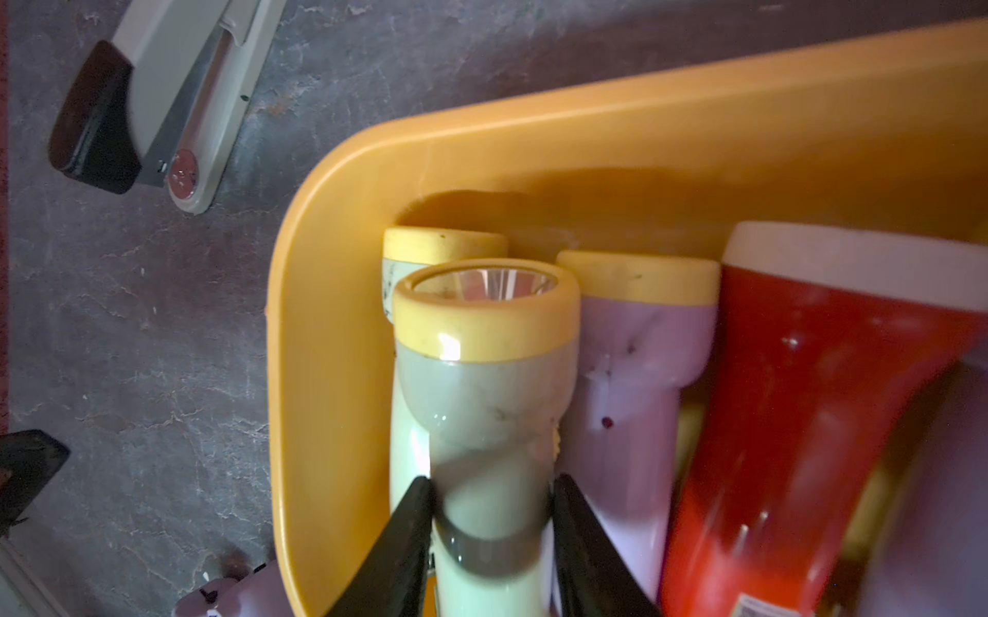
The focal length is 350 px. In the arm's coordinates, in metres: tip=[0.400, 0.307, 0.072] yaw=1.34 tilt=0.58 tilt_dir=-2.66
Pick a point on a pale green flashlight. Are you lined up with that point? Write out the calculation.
Pale green flashlight: at (481, 399)
Where the gripper would land: (490, 499)
Gap right in the image ≈ 0.005 m (as if seen from straight overhead; perspective puts the point's pixel left of the landing spot)
Gap up in the image ≈ 0.031 m
Image right, in the arm's axes = (cos(yaw), sin(yaw)) = (cos(1.34), sin(1.34)) = (0.229, 0.973)
Image up, in the arm's axes = (-sin(yaw), cos(yaw)) = (-0.973, 0.229)
Move = gap right × image right + gap up × image up = 0.005 × (0.229, 0.973) + 0.031 × (-0.973, 0.229) = (-0.029, 0.012) m
Goal = tip + move = (0.400, 0.307) + (-0.029, 0.012) = (0.371, 0.319) m
Length of the move = √((-0.029)² + 0.012²) = 0.031 m
Lined up (within 0.02 m)? 0.031 ≥ 0.02, so no
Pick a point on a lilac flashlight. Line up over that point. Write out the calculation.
Lilac flashlight: at (637, 364)
Where the gripper would land: (490, 499)
Gap right in the image ≈ 0.037 m
Gap up in the image ≈ 0.034 m
Image right, in the arm's axes = (cos(yaw), sin(yaw)) = (cos(1.34), sin(1.34)) = (0.229, 0.973)
Image up, in the arm's axes = (-sin(yaw), cos(yaw)) = (-0.973, 0.229)
Move = gap right × image right + gap up × image up = 0.037 × (0.229, 0.973) + 0.034 × (-0.973, 0.229) = (-0.025, 0.044) m
Goal = tip + move = (0.400, 0.307) + (-0.025, 0.044) = (0.375, 0.351) m
Length of the move = √((-0.025)² + 0.044²) = 0.051 m
Lined up to begin with (within 0.02 m)? 0.051 ≥ 0.02, so no
